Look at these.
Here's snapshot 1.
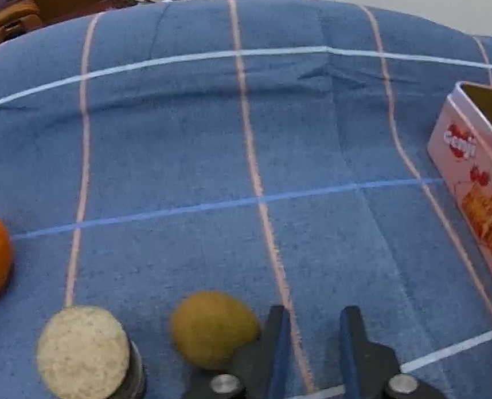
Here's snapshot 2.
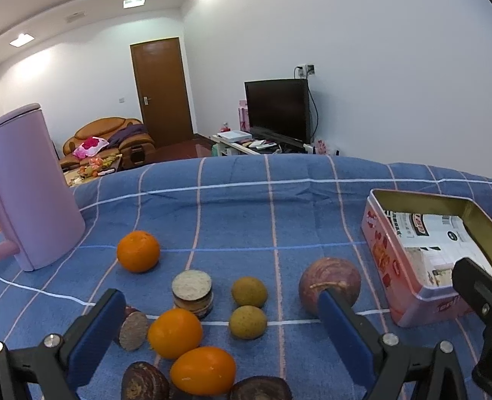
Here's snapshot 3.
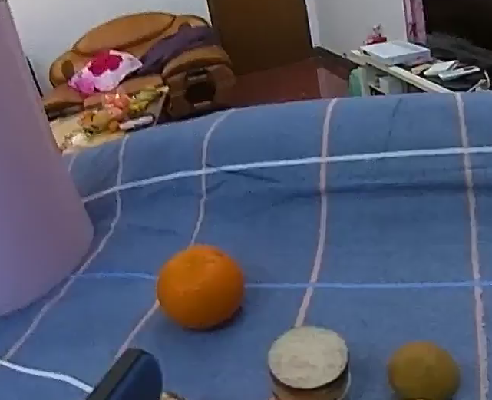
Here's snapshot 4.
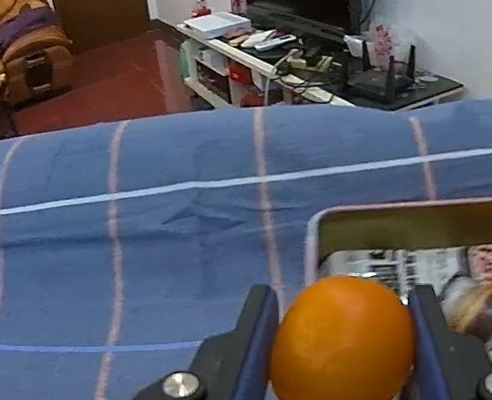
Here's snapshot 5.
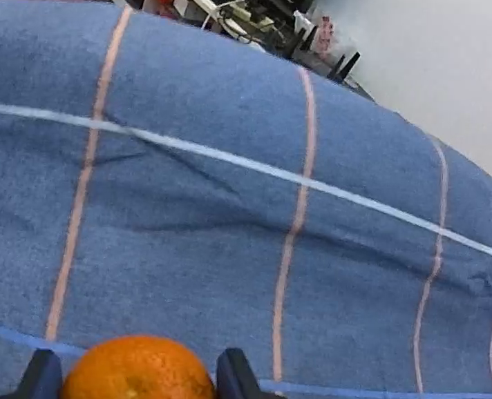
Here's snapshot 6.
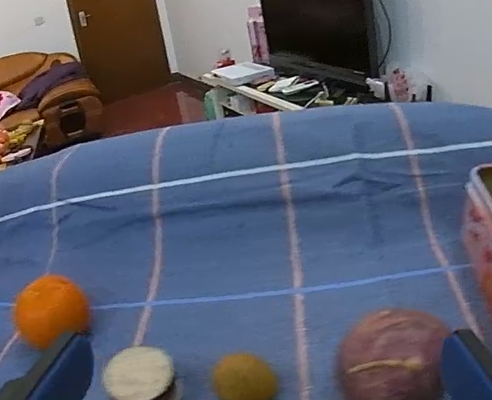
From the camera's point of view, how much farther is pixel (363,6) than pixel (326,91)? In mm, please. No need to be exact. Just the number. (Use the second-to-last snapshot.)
1110
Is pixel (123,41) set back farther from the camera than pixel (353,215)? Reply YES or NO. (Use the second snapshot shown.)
YES.
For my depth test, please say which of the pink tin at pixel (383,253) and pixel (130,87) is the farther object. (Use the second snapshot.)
pixel (130,87)
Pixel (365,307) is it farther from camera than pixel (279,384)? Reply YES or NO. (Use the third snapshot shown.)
YES.
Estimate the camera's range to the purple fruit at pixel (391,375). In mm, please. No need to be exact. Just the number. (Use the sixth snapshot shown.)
133
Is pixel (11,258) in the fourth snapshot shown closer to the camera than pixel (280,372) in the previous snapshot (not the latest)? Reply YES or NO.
NO.
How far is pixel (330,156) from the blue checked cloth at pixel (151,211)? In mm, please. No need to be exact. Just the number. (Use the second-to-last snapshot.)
83
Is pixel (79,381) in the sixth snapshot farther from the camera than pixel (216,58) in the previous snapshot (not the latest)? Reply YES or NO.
NO.
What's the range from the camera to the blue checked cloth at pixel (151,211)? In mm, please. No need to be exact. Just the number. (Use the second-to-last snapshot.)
163
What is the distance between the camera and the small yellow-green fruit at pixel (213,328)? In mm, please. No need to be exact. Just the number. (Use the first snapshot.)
101
